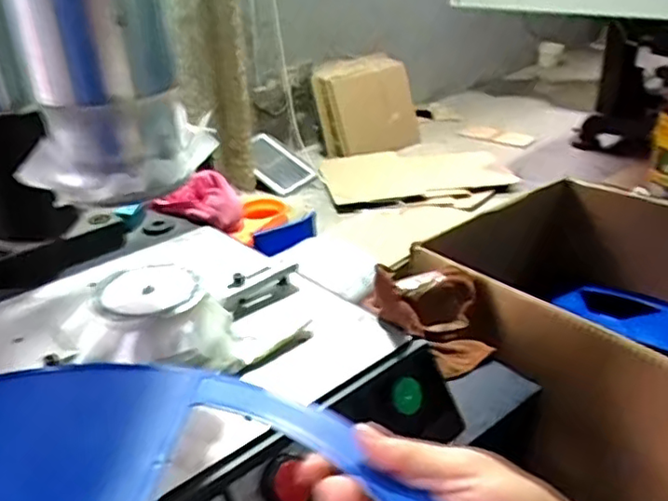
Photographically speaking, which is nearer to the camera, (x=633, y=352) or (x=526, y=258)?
(x=633, y=352)

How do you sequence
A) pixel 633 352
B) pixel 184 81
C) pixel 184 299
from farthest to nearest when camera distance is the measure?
pixel 184 81, pixel 633 352, pixel 184 299

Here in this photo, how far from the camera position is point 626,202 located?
0.982 meters

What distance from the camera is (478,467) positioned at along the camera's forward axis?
295 mm

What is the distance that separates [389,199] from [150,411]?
8.688 feet

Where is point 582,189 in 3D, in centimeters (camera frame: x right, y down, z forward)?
(40.1, -9.7, 102.4)

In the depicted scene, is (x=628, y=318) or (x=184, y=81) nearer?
(x=628, y=318)

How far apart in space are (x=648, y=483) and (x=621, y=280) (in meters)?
0.461

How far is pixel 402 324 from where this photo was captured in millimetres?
617

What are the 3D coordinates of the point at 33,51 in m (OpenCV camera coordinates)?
(-0.213, -0.141, 0.442)

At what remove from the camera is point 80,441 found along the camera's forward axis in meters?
0.299

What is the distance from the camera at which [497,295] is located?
2.474 feet

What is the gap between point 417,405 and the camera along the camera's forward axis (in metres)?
0.613

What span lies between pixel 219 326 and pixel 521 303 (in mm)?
358

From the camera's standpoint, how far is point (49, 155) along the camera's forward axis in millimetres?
474

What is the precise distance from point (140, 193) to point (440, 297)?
1.303ft

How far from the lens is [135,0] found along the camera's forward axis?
45.0 centimetres

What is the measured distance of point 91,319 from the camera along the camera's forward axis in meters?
0.552

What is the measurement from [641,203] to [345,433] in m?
0.820

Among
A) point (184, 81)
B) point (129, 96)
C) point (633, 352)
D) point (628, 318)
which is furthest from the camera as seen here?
point (184, 81)

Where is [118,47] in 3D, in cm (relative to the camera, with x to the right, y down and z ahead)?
(-15.7, -14.7, 45.6)

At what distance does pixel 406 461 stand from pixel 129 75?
1.121ft

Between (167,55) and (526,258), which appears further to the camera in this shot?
(526,258)
